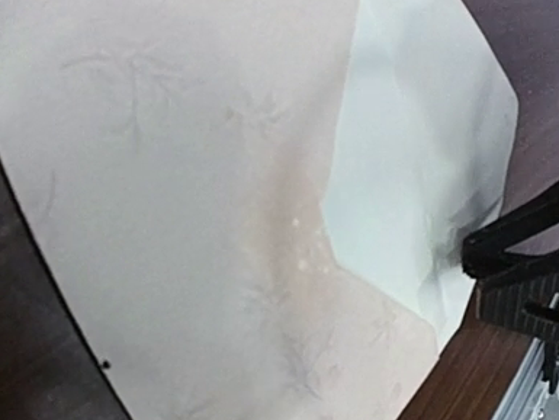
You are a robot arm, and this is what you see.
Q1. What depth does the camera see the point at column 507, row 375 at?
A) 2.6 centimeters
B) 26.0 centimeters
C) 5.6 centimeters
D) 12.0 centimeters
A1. B)

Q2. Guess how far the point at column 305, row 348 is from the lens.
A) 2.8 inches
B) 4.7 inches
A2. B)

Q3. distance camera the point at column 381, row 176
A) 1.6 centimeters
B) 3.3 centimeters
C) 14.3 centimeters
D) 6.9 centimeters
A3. C)

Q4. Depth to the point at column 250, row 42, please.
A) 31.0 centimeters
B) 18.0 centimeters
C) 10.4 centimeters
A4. C)

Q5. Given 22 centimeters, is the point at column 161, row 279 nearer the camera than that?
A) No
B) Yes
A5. B)

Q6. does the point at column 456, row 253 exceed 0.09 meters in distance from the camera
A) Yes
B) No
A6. A)

